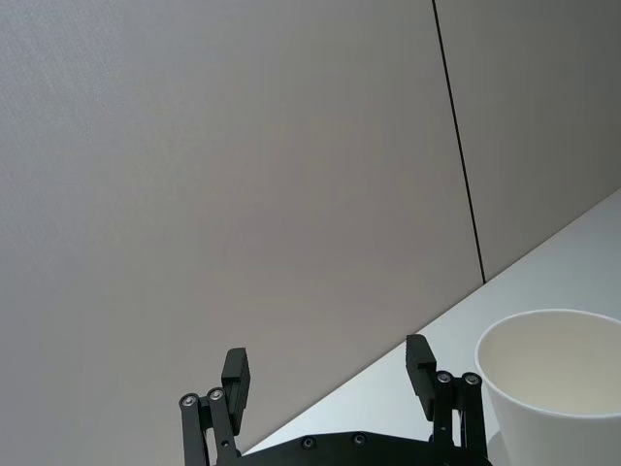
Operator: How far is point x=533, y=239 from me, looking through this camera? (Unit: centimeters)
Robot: 54.2 centimeters
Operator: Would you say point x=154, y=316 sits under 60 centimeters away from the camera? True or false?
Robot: True
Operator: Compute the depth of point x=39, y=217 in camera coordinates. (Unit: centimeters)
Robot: 25.6 centimeters
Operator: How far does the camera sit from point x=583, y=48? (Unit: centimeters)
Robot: 54.0 centimeters
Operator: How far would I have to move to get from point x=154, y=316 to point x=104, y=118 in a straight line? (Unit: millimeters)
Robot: 152 millimeters
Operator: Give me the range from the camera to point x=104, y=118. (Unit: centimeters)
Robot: 26.7 centimeters
